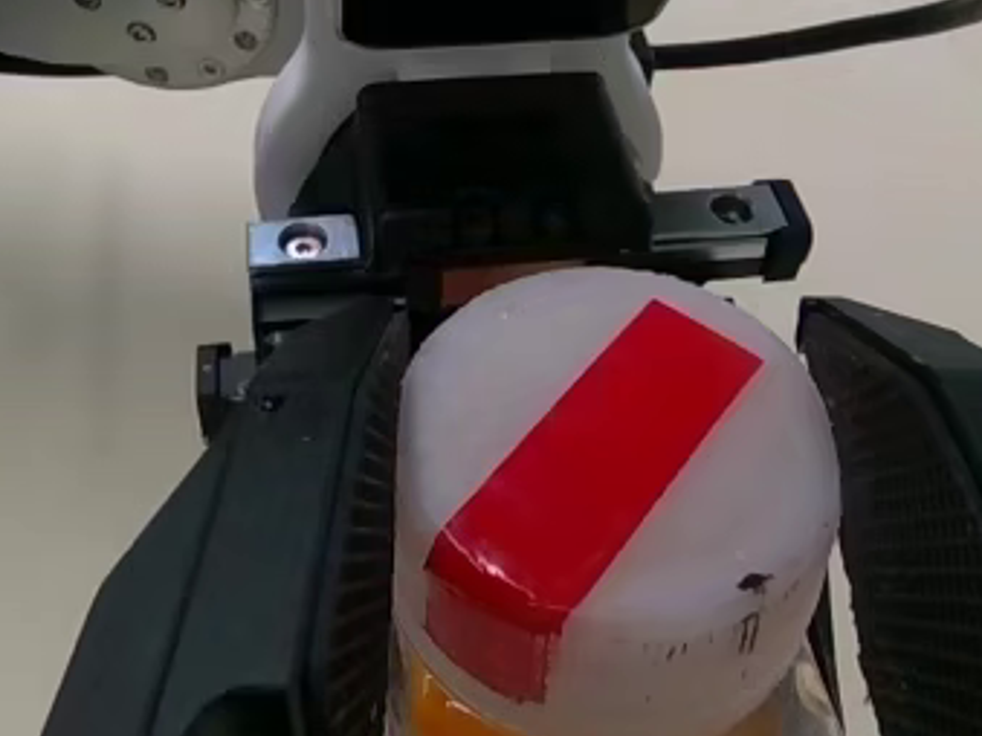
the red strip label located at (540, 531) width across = 1.1 cm.
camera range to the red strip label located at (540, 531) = 8.3 cm.
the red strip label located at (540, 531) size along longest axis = 3.4 cm.
